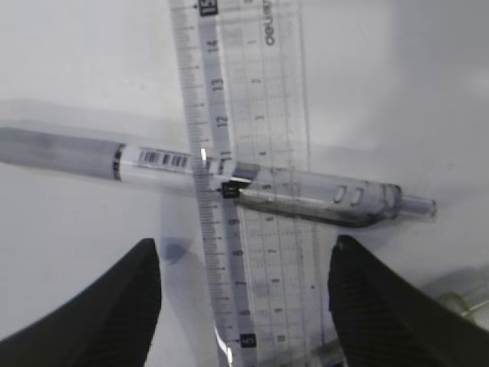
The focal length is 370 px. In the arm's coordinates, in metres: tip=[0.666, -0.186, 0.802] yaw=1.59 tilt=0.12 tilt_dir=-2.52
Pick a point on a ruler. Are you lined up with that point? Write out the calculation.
Ruler: pixel (240, 53)
Going straight down, the gripper lands at: (242, 245)
Gap right in the image ≈ -0.001 m
Gap up in the image ≈ 0.059 m
Image right, in the arm's axes = (cos(yaw), sin(yaw)) = (cos(1.59), sin(1.59)) = (-0.019, 1.000)
Image up, in the arm's axes = (-sin(yaw), cos(yaw)) = (-1.000, -0.019)
Move = gap right * image right + gap up * image up = -0.001 * (-0.019, 1.000) + 0.059 * (-1.000, -0.019) = (-0.059, -0.002) m
Target = tip + move = (0.666, -0.186) + (-0.059, -0.002) = (0.607, -0.188) m
Distance to move = sqrt((-0.059)^2 + (-0.002)^2) = 0.059 m
Lined up (within 0.02 m)? 0.059 >= 0.02, so no
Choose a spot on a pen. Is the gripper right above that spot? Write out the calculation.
Pen: pixel (344, 202)
Going straight down, the gripper lands at: (242, 245)
Gap right in the image ≈ 0.030 m
Gap up in the image ≈ 0.017 m
Image right, in the arm's axes = (cos(yaw), sin(yaw)) = (cos(1.59), sin(1.59)) = (-0.019, 1.000)
Image up, in the arm's axes = (-sin(yaw), cos(yaw)) = (-1.000, -0.019)
Move = gap right * image right + gap up * image up = 0.030 * (-0.019, 1.000) + 0.017 * (-1.000, -0.019) = (-0.018, 0.030) m
Target = tip + move = (0.666, -0.186) + (-0.018, 0.030) = (0.648, -0.156) m
Distance to move = sqrt((-0.018)^2 + 0.030^2) = 0.035 m
Lined up (within 0.02 m)? 0.035 >= 0.02, so no
